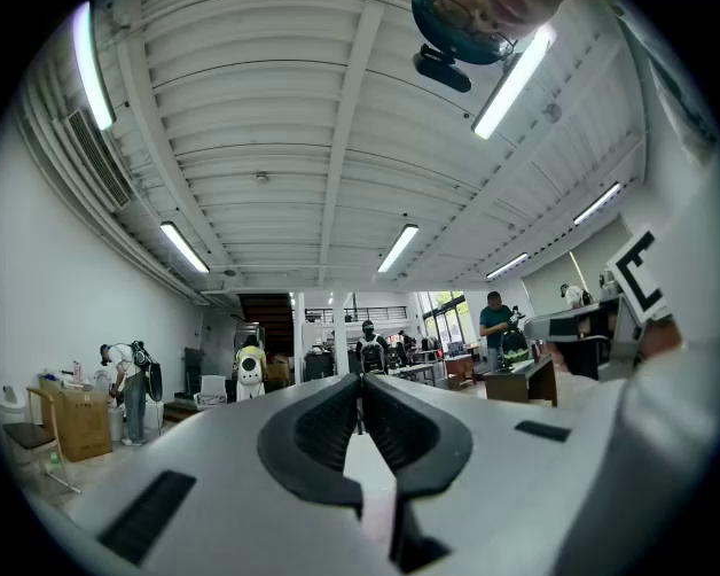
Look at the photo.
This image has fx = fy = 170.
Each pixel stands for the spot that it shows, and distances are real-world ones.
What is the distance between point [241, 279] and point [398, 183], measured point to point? 337.8 centimetres
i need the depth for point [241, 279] 318.0 centimetres
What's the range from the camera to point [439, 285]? 472.5 centimetres
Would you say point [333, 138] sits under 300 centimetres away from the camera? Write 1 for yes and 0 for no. 1
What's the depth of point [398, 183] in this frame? 179.2 centimetres
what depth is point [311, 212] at 207.9 centimetres
